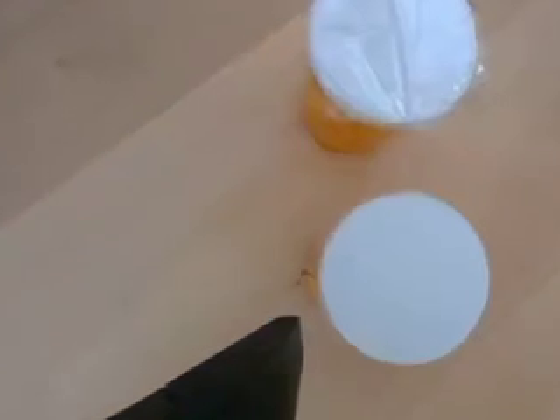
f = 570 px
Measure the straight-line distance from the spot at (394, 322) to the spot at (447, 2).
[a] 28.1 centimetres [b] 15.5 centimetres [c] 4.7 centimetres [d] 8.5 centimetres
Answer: d
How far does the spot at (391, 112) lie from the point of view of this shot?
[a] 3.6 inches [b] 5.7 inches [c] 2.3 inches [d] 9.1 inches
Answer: b
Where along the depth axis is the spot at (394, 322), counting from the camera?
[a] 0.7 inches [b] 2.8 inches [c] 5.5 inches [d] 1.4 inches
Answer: c
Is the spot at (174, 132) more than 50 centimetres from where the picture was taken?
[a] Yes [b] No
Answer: b
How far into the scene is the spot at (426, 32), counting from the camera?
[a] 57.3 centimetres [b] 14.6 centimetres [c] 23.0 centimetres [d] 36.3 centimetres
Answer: b
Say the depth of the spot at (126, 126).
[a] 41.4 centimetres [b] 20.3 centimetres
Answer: b
